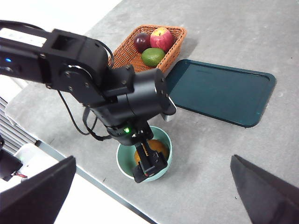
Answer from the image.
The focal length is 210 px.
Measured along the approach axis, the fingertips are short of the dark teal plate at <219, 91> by 0.403 meters.
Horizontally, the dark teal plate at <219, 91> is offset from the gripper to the right.
